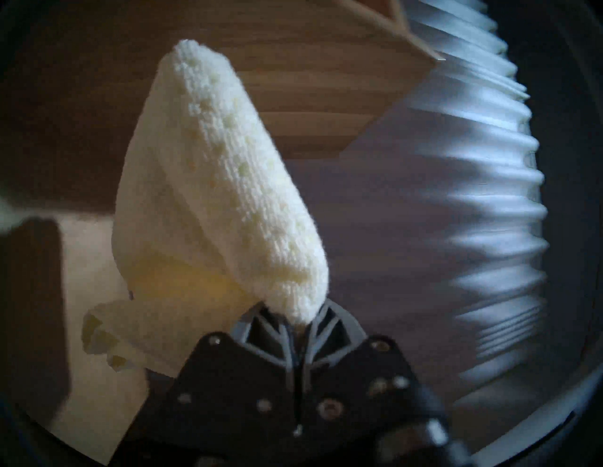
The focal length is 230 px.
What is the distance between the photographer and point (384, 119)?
1083 mm

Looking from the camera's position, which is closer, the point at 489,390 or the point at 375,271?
the point at 375,271

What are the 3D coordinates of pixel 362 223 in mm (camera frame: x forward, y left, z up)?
(1051, -296, 34)

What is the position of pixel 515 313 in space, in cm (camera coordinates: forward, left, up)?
(119.1, -137.6, -52.0)

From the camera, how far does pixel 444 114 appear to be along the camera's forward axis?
1.142 metres

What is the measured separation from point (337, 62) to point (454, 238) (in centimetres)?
127.6

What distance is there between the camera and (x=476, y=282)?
1.161m

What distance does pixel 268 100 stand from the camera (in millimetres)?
220

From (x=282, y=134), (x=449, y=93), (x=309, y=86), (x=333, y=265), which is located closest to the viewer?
(x=309, y=86)

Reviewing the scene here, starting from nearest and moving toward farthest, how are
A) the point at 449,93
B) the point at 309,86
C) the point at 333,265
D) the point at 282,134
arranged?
the point at 309,86 → the point at 282,134 → the point at 333,265 → the point at 449,93

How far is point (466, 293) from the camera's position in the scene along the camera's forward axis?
1.145 metres

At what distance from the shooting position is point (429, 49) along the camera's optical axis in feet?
0.505

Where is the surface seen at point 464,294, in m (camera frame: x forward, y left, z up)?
(1.143, -0.909, -0.348)

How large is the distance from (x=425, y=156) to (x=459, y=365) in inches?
46.64

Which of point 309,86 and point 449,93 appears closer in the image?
point 309,86

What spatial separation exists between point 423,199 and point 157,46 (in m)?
1.236

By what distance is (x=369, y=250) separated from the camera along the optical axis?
1049 millimetres

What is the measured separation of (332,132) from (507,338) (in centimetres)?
174.2

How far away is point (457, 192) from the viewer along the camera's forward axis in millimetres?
1159

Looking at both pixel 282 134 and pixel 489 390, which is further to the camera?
pixel 489 390

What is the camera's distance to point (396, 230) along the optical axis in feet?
3.555

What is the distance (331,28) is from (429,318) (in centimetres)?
129.5

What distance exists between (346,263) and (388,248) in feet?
0.726
